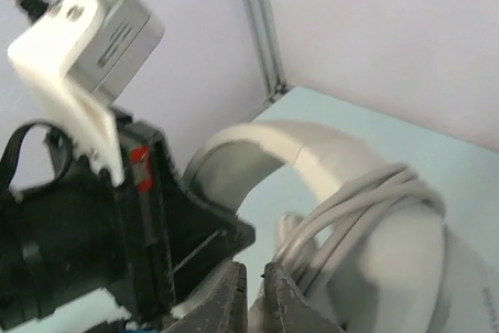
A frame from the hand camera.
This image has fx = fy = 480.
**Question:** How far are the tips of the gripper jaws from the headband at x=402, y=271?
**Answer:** ~4.6 cm

